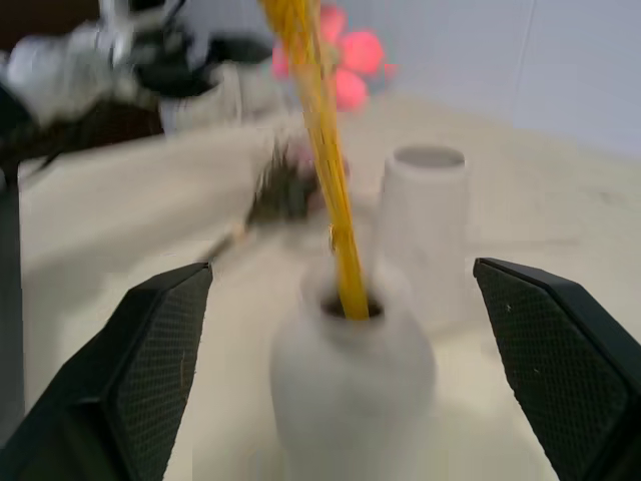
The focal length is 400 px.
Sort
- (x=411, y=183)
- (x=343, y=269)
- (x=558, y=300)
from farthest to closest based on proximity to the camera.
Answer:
(x=411, y=183) > (x=343, y=269) > (x=558, y=300)

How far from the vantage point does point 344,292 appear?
0.572 feet

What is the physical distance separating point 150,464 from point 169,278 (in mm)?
34

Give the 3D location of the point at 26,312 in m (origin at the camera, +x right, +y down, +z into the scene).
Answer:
(-0.252, 0.064, 0.345)

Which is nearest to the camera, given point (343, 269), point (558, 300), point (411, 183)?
point (558, 300)

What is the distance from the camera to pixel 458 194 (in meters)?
0.26

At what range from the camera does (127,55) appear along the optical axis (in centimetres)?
32.5

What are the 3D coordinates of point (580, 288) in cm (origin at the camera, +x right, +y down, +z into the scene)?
(5.0, 0.9, 7.4)

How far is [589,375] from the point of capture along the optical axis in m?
0.06

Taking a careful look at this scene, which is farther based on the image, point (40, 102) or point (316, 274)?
point (40, 102)

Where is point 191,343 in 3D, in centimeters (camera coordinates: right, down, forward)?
(-2.7, 2.3, 8.7)

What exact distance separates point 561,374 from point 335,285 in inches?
4.45

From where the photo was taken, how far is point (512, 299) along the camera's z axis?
8.5 centimetres

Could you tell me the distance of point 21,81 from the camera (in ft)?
1.09

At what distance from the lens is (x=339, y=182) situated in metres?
0.15

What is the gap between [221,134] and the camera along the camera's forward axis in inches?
29.75

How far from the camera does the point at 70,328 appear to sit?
330 mm

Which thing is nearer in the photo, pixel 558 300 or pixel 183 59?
pixel 558 300

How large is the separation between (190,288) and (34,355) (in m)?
0.30

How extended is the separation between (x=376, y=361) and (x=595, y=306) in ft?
0.31

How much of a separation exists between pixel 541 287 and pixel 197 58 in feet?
1.12

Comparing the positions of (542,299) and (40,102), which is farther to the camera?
(40,102)

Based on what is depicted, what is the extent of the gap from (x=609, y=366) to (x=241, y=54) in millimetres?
338
